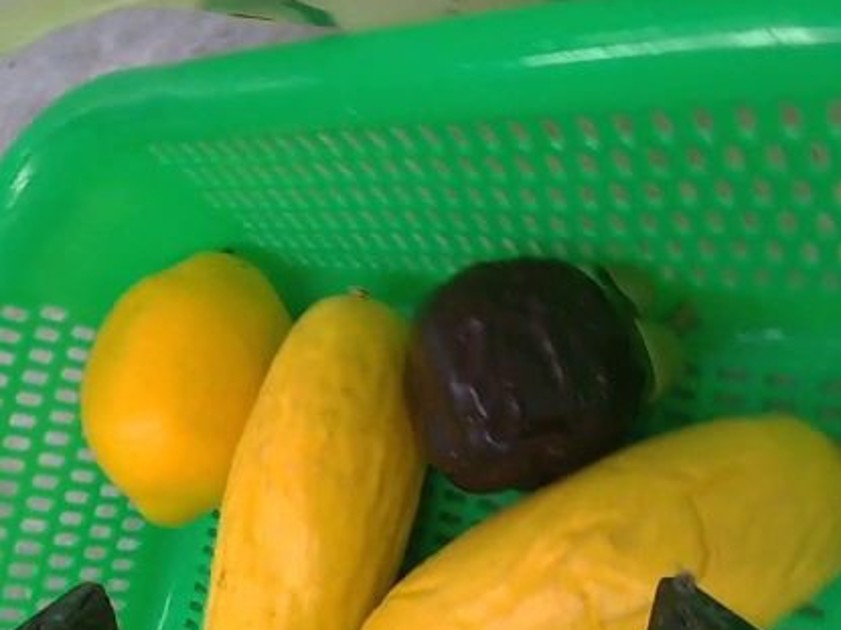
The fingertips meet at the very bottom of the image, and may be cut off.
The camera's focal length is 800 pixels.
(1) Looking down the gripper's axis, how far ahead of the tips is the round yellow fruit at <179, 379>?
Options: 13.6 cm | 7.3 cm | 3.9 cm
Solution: 13.6 cm
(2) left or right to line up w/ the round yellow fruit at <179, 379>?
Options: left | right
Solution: left
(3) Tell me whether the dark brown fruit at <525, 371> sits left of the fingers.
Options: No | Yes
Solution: No
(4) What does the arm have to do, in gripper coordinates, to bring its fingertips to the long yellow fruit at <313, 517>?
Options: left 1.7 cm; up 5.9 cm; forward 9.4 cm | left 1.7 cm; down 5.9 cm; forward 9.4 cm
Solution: left 1.7 cm; down 5.9 cm; forward 9.4 cm
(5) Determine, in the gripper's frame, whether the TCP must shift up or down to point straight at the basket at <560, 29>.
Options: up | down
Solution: up
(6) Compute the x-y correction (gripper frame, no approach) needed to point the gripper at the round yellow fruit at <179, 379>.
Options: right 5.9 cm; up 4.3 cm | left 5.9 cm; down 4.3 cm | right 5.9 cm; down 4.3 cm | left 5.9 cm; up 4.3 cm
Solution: left 5.9 cm; down 4.3 cm
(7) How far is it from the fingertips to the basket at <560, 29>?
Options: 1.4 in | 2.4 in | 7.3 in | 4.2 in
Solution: 4.2 in
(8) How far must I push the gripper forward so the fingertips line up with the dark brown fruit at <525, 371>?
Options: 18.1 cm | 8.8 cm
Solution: 8.8 cm
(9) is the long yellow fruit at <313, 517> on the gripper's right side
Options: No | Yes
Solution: No
